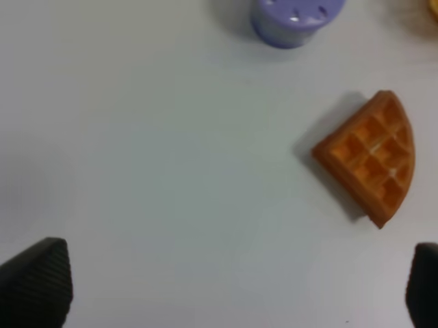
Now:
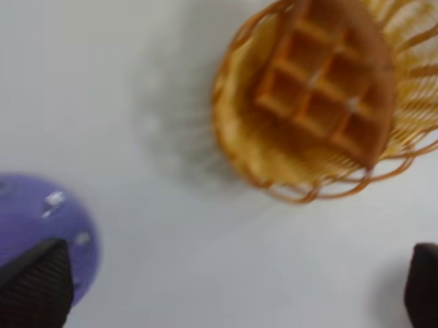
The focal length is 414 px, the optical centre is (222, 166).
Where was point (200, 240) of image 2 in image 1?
[379, 52]
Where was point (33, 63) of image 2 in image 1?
out of view
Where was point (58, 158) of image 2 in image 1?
out of view
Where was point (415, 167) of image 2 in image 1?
out of view
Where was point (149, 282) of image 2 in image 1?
[341, 63]
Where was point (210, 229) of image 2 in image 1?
[387, 49]
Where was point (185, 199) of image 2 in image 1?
[376, 26]
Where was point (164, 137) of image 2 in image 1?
out of view
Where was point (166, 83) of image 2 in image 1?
out of view
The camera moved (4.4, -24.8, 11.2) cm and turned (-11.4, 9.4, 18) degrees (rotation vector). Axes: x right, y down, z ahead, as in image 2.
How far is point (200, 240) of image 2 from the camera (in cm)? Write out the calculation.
Match in image 1: (379, 52)
Lens distortion: small
Corrected for the turn = (379, 52) rotated by (11.4, -9.4, -18) degrees = (259, -71)
Parallax in y = -71 - 240 = -311 px
Pixels from centre = -71 - 166 = -237 px
Depth = (focal length * move down - pixels from centre * move ahead) / parallax = (414 * (-24.8) - (-237) * 11.2) / (-311) = (-10267.2 - (-2654.4)) / (-311) = -7612.8 / (-311) = 24.5 cm
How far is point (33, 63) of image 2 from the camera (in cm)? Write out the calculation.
Match in image 1: out of view, so can't triangulate
Estimated depth ≈ 23.3 cm
